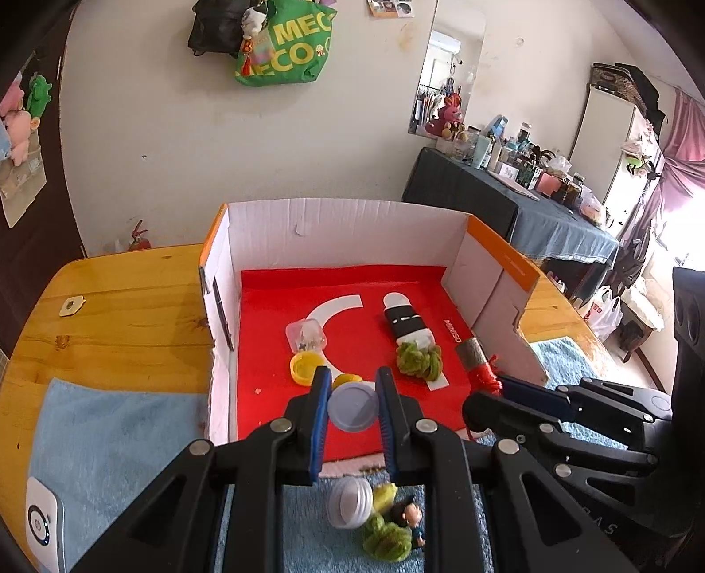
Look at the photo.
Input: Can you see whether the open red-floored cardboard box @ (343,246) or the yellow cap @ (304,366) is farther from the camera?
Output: the open red-floored cardboard box
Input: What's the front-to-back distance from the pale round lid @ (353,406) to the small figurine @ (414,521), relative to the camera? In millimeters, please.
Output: 27 millimeters
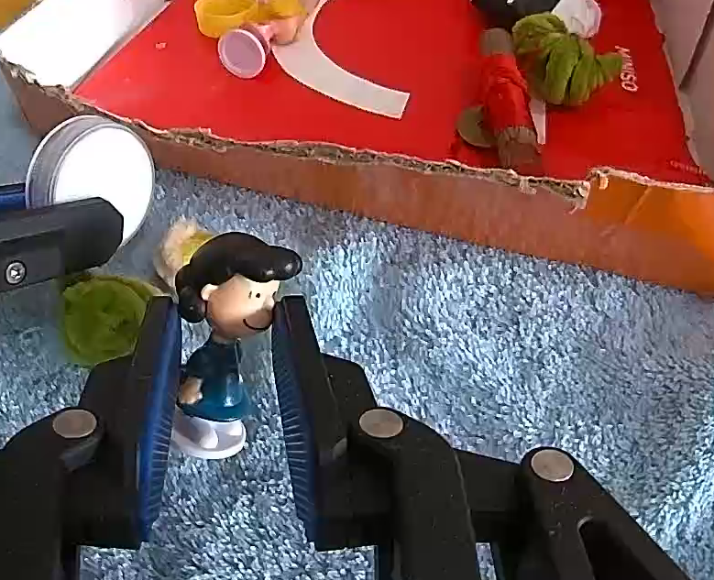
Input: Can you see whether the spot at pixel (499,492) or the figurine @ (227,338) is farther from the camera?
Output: the figurine @ (227,338)
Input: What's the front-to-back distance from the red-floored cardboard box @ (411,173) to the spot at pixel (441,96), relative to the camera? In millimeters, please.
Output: 76 millimeters
